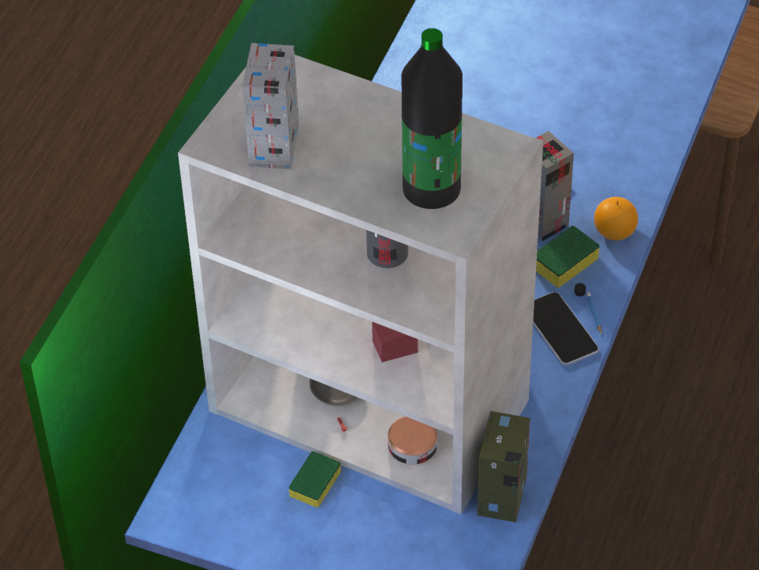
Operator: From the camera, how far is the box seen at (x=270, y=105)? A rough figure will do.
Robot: 329 centimetres.
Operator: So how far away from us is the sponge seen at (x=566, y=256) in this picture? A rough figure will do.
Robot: 408 centimetres.
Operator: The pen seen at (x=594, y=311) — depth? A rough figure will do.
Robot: 403 centimetres.
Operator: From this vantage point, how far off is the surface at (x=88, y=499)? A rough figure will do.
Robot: 385 centimetres.
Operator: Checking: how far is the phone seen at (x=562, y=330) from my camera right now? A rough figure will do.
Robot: 400 centimetres.
